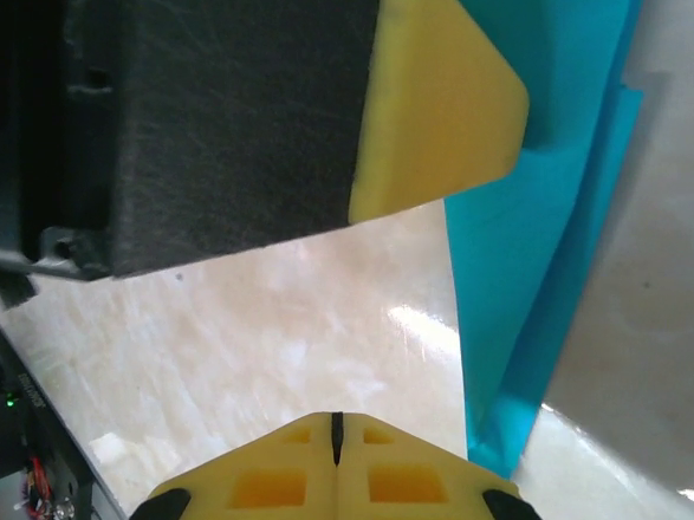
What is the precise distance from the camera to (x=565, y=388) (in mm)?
99

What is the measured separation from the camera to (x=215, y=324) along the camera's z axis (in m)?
0.181

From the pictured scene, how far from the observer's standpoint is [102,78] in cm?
6.4

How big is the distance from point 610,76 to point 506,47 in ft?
0.069

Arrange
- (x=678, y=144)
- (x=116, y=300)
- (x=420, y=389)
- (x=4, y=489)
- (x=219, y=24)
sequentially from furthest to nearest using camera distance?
(x=4, y=489) > (x=116, y=300) > (x=420, y=389) > (x=678, y=144) > (x=219, y=24)

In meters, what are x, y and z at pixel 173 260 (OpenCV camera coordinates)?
(-0.023, 0.000, 0.061)

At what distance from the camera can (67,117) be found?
6.8 centimetres

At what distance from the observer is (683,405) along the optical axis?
8.6cm

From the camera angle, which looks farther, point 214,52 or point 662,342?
point 662,342

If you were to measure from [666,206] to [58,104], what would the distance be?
102mm

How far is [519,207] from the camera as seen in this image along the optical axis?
0.098 meters

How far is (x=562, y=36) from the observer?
3.46 inches

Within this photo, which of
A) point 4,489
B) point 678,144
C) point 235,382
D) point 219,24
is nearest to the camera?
point 219,24

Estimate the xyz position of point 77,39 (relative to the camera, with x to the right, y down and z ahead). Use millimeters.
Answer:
(-37, -30, 62)

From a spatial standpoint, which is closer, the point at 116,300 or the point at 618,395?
the point at 618,395

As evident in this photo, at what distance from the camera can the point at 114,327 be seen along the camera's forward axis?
0.244m

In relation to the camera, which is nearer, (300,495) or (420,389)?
(300,495)

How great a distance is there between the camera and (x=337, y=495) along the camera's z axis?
62 millimetres

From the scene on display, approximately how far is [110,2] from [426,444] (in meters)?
0.080

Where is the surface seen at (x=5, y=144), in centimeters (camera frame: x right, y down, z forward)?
(-5.0, -1.7, 6.6)

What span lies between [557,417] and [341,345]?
0.062 metres

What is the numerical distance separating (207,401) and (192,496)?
0.460 feet

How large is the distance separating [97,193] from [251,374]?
11.3cm
